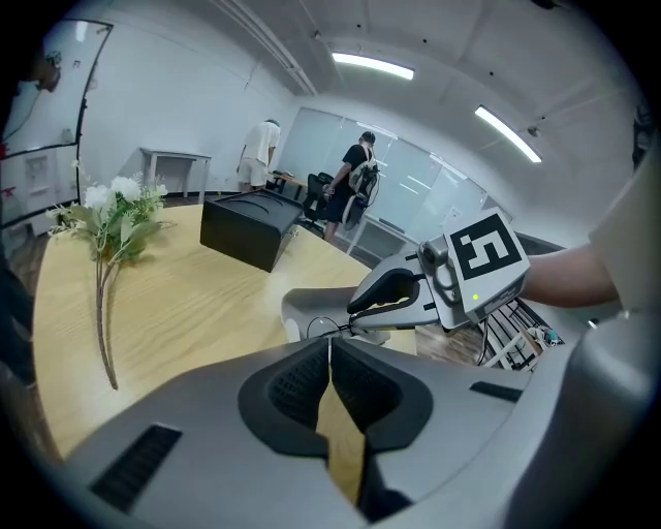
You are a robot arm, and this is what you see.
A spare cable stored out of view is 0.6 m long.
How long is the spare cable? 0.6 m
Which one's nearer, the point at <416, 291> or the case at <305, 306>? point at <416, 291>
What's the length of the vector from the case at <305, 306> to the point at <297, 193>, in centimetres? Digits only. 317.8
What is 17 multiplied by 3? 51
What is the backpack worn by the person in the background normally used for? It is used for carrying belongings on the back.
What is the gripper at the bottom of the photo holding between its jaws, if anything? Nothing, it is empty.
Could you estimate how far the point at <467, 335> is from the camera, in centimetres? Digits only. 195.8
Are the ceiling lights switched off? No, they are on.
